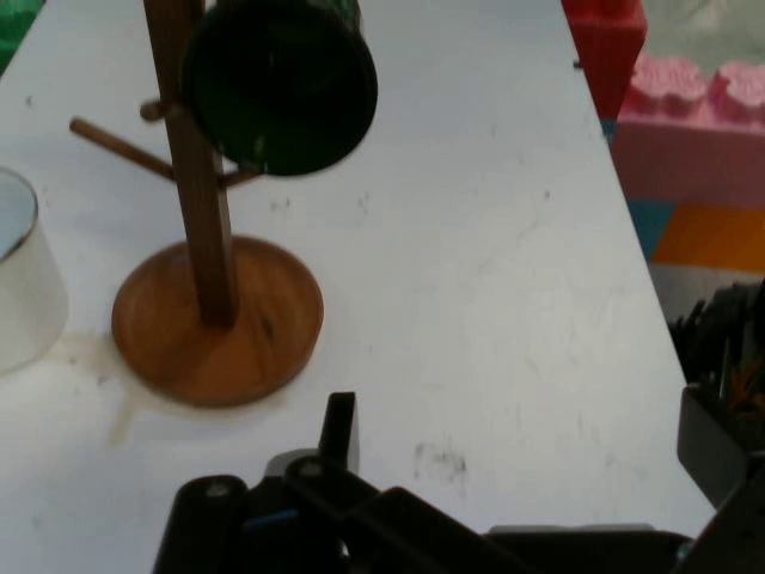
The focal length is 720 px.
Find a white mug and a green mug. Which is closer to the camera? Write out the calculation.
White mug: at (19, 275), depth ≈ 46.4 cm
Green mug: at (282, 83), depth ≈ 39.1 cm
Comparison: 39.1 < 46.4
Closer to the camera: green mug
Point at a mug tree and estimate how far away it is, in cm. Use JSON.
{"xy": [219, 321], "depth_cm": 51.9}
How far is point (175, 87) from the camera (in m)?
0.37
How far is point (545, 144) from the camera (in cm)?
70.6
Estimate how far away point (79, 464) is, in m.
0.46
